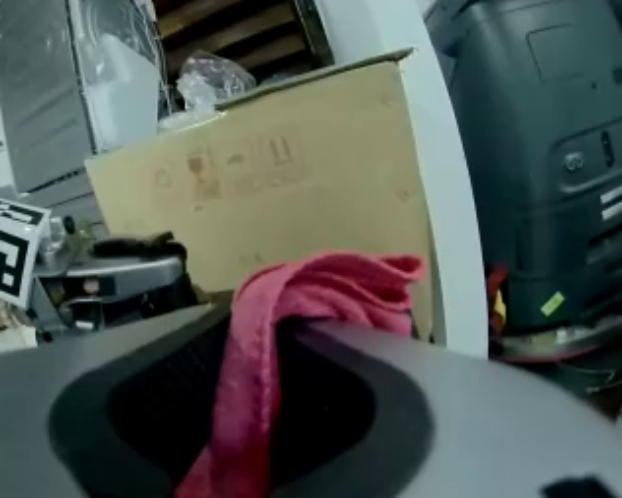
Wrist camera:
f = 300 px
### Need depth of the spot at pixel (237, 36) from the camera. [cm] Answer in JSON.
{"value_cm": 160.8}

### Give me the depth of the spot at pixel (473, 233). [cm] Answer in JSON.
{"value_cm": 59.4}

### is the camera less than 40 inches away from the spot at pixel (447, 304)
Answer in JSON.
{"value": true}

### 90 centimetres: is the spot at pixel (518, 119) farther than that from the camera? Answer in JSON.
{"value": false}

